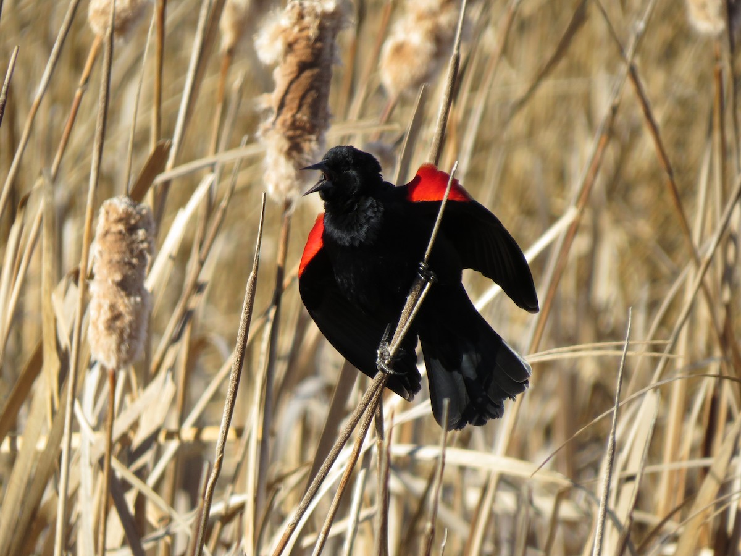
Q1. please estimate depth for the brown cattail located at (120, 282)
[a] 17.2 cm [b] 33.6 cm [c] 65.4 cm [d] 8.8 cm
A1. c

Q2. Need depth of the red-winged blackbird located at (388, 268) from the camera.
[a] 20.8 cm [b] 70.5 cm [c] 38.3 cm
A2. b

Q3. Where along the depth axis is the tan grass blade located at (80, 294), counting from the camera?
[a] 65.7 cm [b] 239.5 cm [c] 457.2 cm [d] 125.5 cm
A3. a

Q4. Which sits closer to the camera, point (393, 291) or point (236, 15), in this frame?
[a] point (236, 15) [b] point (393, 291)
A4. b

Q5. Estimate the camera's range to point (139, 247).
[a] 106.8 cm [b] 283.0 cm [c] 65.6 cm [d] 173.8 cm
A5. c

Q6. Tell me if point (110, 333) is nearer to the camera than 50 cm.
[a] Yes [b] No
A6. b

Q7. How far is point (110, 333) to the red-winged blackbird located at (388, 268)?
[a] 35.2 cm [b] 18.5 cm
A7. b

